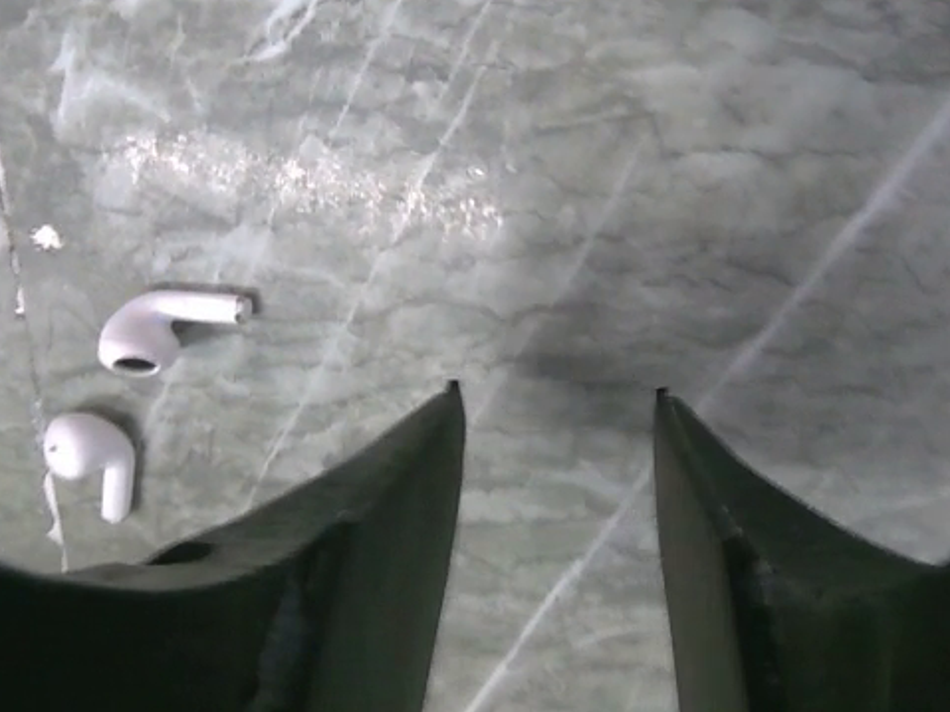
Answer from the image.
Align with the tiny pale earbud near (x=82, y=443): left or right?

Left.

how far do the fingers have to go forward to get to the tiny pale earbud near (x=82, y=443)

About 0.3 in.

